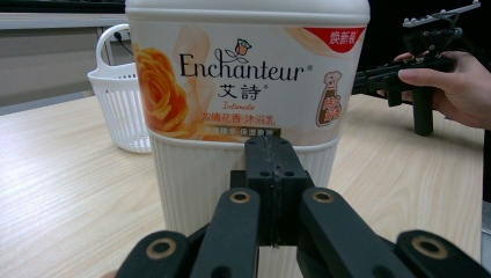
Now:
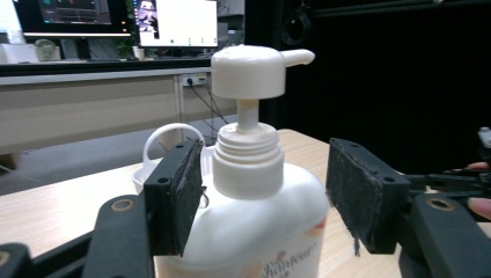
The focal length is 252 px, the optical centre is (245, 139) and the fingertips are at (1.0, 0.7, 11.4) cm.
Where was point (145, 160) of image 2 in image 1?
[100, 65]
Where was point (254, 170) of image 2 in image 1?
out of view
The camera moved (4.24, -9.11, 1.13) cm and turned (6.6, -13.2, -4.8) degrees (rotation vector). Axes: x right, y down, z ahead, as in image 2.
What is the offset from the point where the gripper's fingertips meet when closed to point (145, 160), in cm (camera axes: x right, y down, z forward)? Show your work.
Match in image 1: (100, 65)
Lens distortion: small
Corrected for the turn = (100, 65) rotated by (-6.6, 13.2, 4.8) degrees = (177, 93)
Disparity in y = 93 - 160 = -67 px
Pixels from centre = 93 - 139 = -46 px
Depth = (focal length * move down - pixels from centre * move ahead) / disparity = (252 * (-9.11) - (-46) * 1.13) / (-67) = (-2295.72 - (-51.98)) / (-67) = -2243.74 / (-67) = 33.5 cm
Right of the camera = (x - centre x) * depth / focal length = (145 - 245) * 33.5 / 252 = -13.3 cm
Down from the camera = (y - centre y) * depth / focal length = (160 - 139) * 33.5 / 252 = 2.8 cm
From the fingertips = (right, down, depth) - fingertips = (-13.3, 2.8, 33.5) - (1.0, 0.7, 11.4) = (-14.3, 2.1, 22.1) cm
Between the fingers? no
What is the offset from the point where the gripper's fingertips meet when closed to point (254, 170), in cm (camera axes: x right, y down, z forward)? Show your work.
Match in image 1: out of view, so can't triangulate
Depth by eye: about 11.4 cm
Right of the camera = (x - centre x) * depth / focal length = (254 - 245) * 11.4 / 252 = 0.4 cm
Down from the camera = (y - centre y) * depth / focal length = (170 - 139) * 11.4 / 252 = 1.4 cm
From the fingertips = (right, down, depth) - fingertips = (0.4, 1.4, 11.4) - (1.0, 0.7, 11.4) = (-0.6, 0.7, 0.0) cm
Between the fingers? yes
